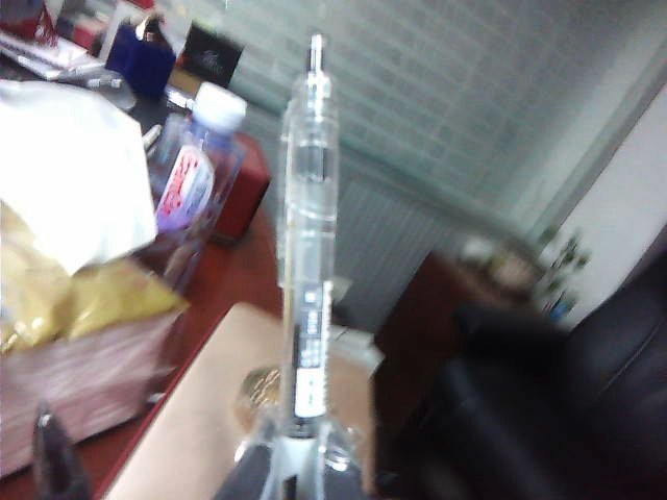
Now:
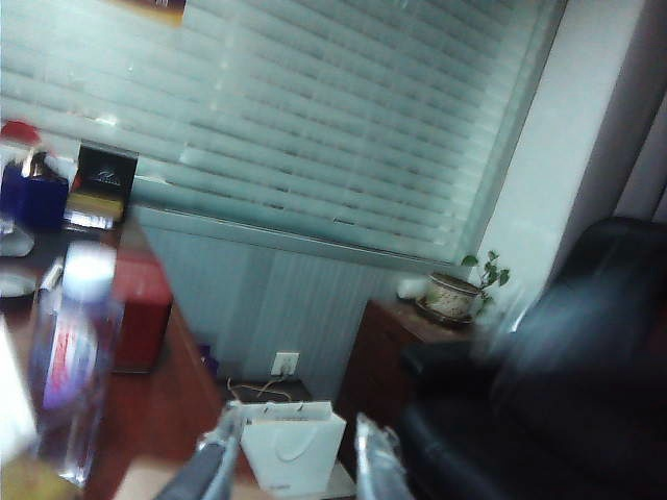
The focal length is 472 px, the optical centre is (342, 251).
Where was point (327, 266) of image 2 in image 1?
[398, 207]
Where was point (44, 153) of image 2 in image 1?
[158, 20]
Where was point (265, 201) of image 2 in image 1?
[353, 126]
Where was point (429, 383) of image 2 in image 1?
[478, 345]
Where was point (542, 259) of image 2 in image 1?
[626, 254]
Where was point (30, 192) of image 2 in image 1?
[139, 54]
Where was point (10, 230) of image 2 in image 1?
[117, 85]
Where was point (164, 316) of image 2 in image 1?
[258, 194]
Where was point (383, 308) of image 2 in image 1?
[441, 266]
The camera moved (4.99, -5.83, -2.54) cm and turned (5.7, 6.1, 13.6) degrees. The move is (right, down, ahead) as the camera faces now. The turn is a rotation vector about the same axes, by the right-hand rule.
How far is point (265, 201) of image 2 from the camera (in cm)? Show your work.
Same point in image 1: (353, 126)
Lens distortion: small
Corrected for the turn = (353, 126) rotated by (-5.7, -6.1, -13.6) degrees = (280, 181)
Disparity in y = 181 - 201 = -20 px
Pixels from centre = 181 - 251 = -70 px
Depth = (focal length · move down - pixels from centre · move ahead) / disparity = (472 · (-5.83) - (-70) · (-2.54)) / (-20) = (-2751.76 - 177.8) / (-20) = -2929.56 / (-20) = 146.5 cm
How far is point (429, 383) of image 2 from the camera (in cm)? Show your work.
Same point in image 1: (478, 345)
Lens distortion: small
Corrected for the turn = (478, 345) rotated by (-5.7, -6.1, -13.6) degrees = (451, 362)
Disparity in x = 451 - 429 = 22 px
Pixels from centre = 451 - 342 = 109 px
Depth = (focal length · move right - pixels from centre · move ahead) / disparity = (472 · 4.99 - 109 · (-2.54)) / 22 = (2355.28 - (-276.86)) / 22 = 2632.14 / 22 = 119.6 cm
